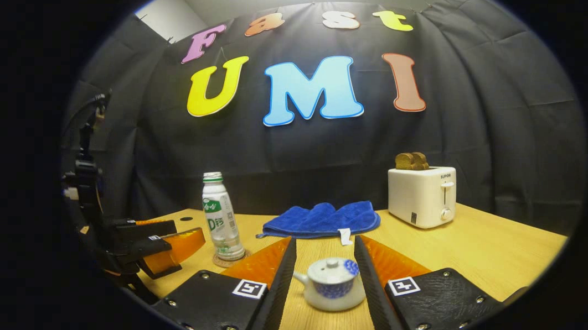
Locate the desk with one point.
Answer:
(489,257)

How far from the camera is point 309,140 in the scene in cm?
62.8

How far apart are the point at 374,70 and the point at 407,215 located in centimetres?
65.9

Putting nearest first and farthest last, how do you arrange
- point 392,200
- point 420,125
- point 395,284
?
point 395,284, point 392,200, point 420,125

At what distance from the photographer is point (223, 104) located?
26.85 inches

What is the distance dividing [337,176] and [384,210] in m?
0.225

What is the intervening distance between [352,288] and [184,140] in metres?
0.872

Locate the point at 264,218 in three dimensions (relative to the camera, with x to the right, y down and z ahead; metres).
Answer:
(-0.112, 0.220, 0.613)

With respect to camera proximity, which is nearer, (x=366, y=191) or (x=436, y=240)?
(x=436, y=240)

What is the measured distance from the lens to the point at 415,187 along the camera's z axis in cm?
35.0

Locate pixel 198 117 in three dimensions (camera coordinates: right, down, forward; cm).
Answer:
(-45.7, -24.6, 71.7)

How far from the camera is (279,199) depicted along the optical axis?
2.127 ft

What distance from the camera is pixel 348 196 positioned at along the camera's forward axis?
604mm

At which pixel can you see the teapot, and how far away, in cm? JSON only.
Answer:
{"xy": [331, 284], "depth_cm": 13.5}

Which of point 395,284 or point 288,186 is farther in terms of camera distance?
point 288,186

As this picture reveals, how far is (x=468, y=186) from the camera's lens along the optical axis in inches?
16.44

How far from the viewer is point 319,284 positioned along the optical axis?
0.463 ft

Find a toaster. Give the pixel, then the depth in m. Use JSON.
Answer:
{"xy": [422, 196], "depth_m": 0.324}

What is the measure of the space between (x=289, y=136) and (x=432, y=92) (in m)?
0.680

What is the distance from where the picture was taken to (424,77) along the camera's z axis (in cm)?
55.3

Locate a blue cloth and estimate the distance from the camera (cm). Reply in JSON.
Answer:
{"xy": [320, 220], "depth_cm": 43.0}
